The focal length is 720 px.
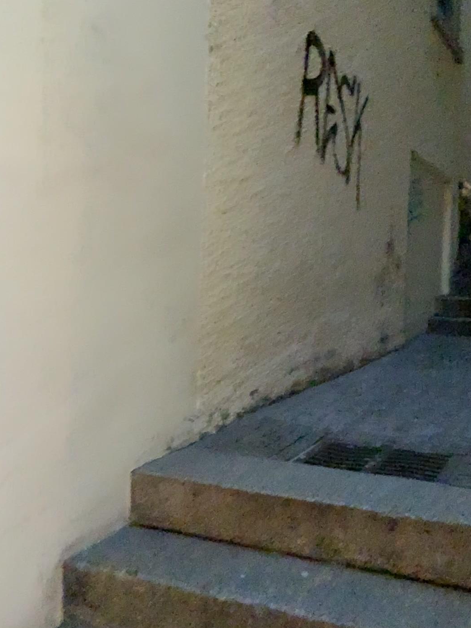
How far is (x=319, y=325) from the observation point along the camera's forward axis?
395cm

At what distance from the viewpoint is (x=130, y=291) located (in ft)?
7.71

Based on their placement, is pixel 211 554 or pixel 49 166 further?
pixel 211 554

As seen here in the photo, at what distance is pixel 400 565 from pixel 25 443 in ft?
3.44

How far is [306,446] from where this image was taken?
9.14ft

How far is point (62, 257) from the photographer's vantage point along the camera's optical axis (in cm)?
203

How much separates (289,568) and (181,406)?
0.83 meters

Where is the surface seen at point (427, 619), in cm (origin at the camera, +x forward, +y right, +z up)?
(176, 46, -73)

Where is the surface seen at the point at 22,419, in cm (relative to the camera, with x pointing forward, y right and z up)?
(191, -57, -28)

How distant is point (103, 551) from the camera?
2.14 meters

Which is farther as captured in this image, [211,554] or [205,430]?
[205,430]

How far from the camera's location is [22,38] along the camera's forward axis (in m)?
1.82

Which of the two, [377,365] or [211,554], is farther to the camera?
[377,365]

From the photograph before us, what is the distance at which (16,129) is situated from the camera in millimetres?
1823

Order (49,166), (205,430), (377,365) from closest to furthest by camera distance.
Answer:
1. (49,166)
2. (205,430)
3. (377,365)

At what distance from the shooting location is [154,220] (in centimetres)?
245

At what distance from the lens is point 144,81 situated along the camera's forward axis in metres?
2.35

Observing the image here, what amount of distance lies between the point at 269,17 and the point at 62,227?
1696mm

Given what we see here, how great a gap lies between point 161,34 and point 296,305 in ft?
5.24

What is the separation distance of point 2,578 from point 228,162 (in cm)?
177

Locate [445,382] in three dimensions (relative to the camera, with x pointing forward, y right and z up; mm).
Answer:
(4102, 1179, -386)

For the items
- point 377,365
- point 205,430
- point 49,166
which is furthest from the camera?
point 377,365

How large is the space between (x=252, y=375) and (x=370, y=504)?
1.21 meters
